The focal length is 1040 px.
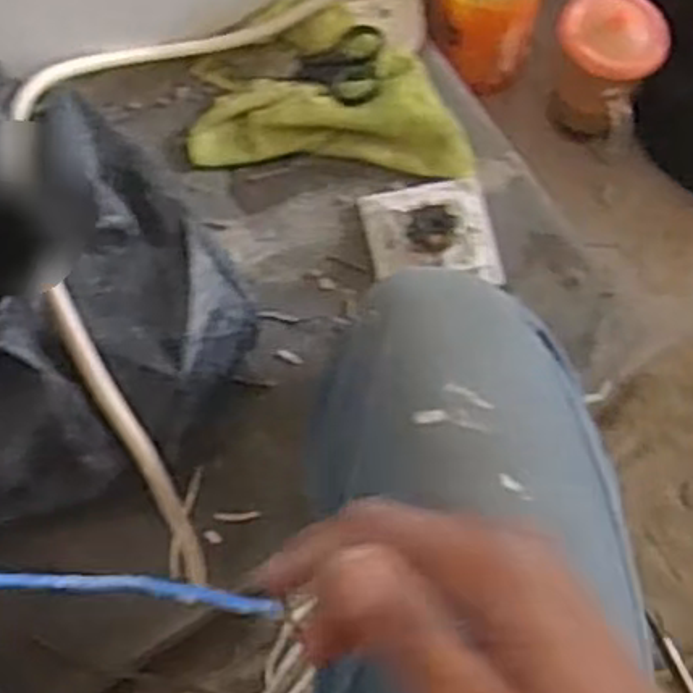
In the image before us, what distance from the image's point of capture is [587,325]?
72.9 cm

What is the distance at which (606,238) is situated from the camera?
845mm

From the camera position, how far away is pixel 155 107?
783mm

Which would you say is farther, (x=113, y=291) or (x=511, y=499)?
(x=113, y=291)

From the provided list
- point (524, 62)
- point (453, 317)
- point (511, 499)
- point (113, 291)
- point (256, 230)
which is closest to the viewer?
point (511, 499)

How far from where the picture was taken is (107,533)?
0.675m

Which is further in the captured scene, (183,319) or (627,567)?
(183,319)

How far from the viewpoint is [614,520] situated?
54.2 cm

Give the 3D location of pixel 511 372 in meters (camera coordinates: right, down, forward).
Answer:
(0.089, 0.013, 0.564)

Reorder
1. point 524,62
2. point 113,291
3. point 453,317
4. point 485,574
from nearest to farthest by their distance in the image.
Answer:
point 485,574, point 453,317, point 113,291, point 524,62

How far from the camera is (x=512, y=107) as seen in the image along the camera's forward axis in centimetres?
88.9

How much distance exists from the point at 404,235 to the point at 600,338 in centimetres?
15.5

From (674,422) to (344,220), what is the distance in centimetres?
29.9

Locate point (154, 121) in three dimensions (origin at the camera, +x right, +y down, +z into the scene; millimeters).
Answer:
(-146, -171, 785)

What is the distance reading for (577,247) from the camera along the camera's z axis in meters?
0.742

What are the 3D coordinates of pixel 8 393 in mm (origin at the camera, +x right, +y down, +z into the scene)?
(-195, 26, 607)

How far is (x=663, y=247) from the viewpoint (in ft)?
2.752

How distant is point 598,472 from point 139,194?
33.2cm

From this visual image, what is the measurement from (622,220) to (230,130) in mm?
329

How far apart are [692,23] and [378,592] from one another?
678 millimetres

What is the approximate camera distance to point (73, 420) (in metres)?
0.613

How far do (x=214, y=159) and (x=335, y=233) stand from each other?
0.107 metres

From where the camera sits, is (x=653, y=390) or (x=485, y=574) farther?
(x=653, y=390)
